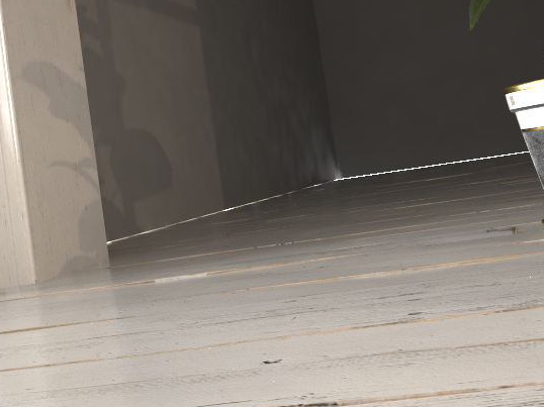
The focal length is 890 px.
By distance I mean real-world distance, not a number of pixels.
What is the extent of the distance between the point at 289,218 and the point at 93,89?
3.41 feet

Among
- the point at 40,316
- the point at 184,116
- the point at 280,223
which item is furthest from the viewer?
the point at 184,116

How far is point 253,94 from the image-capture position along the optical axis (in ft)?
19.9

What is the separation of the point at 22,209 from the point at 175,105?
7.60ft

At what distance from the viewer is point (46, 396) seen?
3.35 ft

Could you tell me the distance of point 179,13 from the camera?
4.93 metres

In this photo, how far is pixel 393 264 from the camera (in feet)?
5.44

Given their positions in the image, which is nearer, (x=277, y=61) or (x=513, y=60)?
(x=277, y=61)

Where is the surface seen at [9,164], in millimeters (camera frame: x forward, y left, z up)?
(2461, 692, 109)

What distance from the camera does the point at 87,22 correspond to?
3.87 meters

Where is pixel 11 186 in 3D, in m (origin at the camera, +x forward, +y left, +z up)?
(2.47, 0.69, 0.05)

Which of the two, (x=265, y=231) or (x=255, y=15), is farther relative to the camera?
(x=255, y=15)

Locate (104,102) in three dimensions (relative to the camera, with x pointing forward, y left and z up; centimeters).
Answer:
(395, 72, 44)

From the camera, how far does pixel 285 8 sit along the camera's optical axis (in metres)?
7.24

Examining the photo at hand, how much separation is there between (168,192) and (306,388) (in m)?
3.68

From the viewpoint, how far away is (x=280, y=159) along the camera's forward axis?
21.4ft

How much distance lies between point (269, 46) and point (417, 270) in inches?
205

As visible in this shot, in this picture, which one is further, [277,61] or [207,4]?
[277,61]

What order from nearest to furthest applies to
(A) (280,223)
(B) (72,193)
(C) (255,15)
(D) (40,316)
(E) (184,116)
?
(D) (40,316) → (B) (72,193) → (A) (280,223) → (E) (184,116) → (C) (255,15)

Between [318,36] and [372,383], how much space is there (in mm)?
7650

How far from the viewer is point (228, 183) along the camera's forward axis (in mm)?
5355

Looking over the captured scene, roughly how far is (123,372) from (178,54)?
388 cm

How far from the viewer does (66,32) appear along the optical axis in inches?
109
